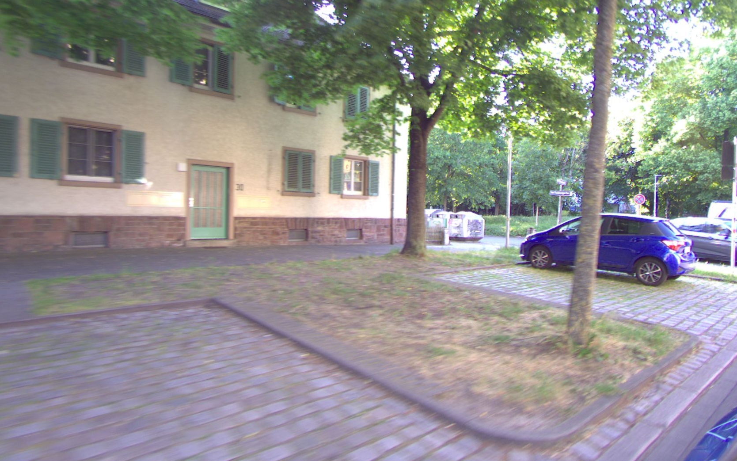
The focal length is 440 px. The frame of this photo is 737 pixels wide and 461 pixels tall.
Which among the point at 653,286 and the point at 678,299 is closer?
the point at 678,299

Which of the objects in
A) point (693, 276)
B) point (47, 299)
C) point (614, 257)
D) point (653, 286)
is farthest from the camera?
point (693, 276)

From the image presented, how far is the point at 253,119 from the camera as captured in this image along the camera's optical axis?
1388cm

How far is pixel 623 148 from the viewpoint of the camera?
46786 mm

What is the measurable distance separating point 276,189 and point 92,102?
5594 millimetres

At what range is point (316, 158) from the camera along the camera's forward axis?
1553 cm

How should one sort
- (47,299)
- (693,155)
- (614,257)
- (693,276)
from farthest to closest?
(693,155) → (693,276) → (614,257) → (47,299)

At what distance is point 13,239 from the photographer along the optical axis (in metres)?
10.1

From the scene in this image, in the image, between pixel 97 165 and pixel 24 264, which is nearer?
pixel 24 264

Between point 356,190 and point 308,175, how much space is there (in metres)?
2.39

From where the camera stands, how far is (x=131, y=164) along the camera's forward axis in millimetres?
11571

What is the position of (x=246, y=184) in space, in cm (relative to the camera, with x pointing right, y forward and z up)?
(-386, 1384, 142)

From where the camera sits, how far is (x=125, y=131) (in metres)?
11.4

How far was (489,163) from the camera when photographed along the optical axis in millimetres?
46363

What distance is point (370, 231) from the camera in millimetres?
17413

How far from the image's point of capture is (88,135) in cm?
1108

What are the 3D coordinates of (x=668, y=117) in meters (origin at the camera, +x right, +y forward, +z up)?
(24.84, 36.04, 9.03)

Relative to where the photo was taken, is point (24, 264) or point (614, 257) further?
point (614, 257)

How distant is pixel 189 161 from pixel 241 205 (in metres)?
1.99

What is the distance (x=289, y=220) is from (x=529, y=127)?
8070 millimetres

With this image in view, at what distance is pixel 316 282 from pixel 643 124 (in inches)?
1569

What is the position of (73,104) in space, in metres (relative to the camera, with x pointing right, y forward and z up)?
(-7.28, 10.73, 2.99)

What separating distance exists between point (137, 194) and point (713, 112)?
131ft
